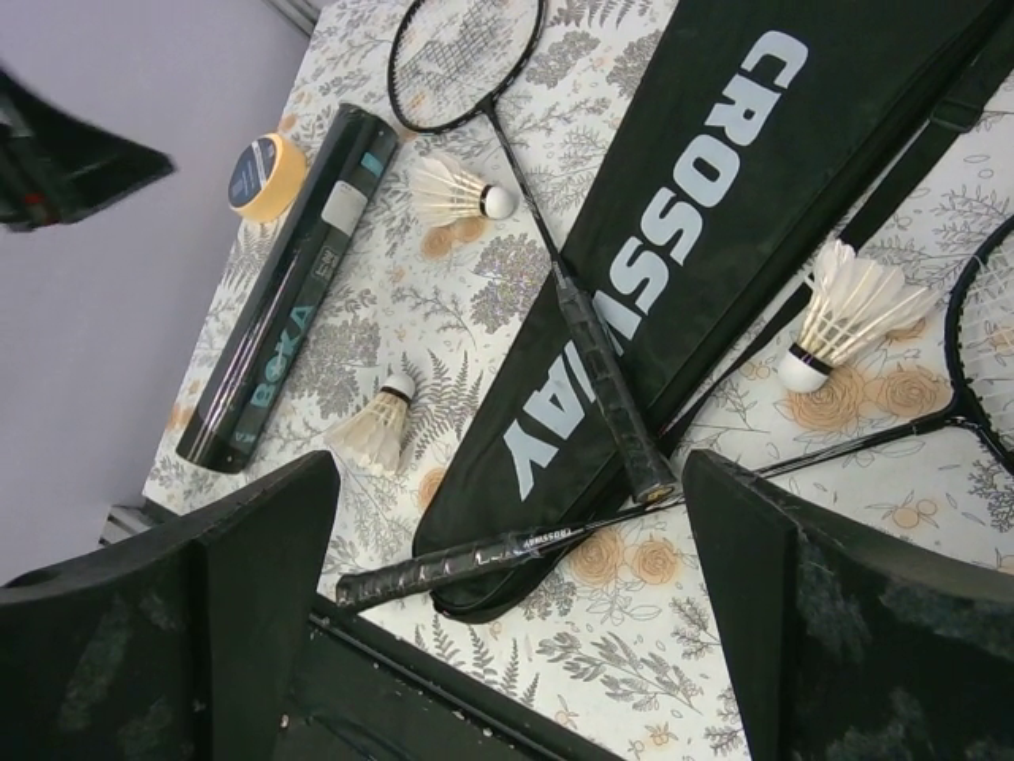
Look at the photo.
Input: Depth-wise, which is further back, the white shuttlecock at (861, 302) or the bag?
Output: the bag
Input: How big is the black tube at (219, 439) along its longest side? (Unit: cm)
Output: about 38.9 centimeters
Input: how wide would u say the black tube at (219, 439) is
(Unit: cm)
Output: about 6.4 centimeters
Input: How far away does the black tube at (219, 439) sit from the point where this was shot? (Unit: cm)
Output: about 61.7 centimeters
